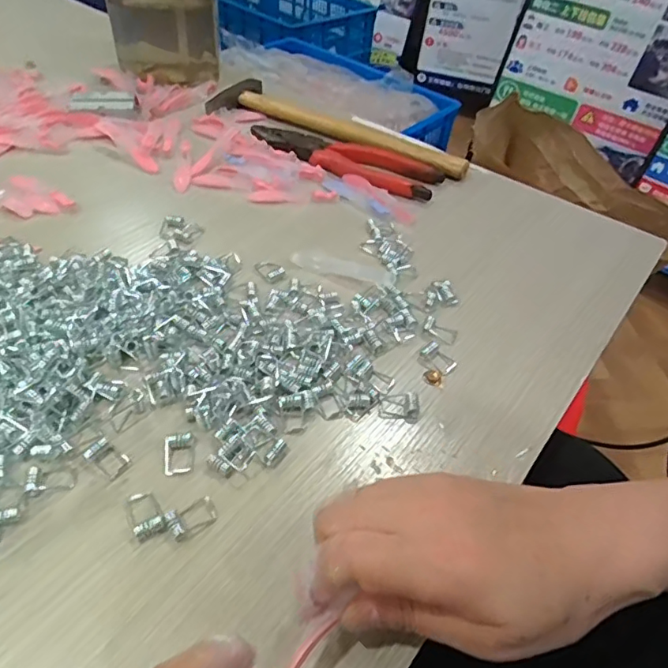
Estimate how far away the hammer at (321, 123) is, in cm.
54.9
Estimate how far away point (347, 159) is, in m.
0.50
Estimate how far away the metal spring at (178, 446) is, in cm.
28.6
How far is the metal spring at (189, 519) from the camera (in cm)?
26.2
